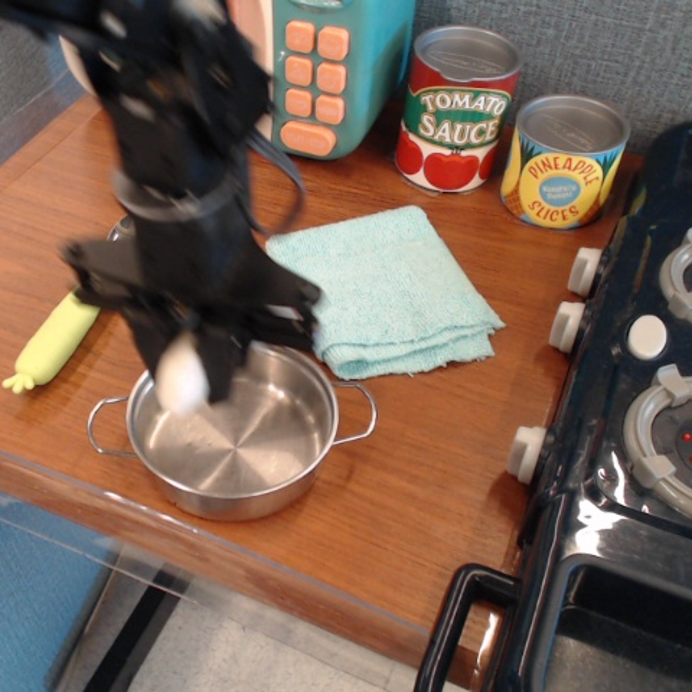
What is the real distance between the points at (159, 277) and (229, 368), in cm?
4.7
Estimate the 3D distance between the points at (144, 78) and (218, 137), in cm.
3.0
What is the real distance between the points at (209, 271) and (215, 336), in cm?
3.0
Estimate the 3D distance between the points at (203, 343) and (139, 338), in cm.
2.8
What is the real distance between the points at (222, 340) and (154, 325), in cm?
2.7
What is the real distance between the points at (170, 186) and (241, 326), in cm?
7.0
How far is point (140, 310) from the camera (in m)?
0.33
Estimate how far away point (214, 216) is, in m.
0.30
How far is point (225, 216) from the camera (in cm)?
31.0
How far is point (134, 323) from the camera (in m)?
0.34
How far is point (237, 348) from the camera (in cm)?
33.2
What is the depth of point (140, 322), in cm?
33.5
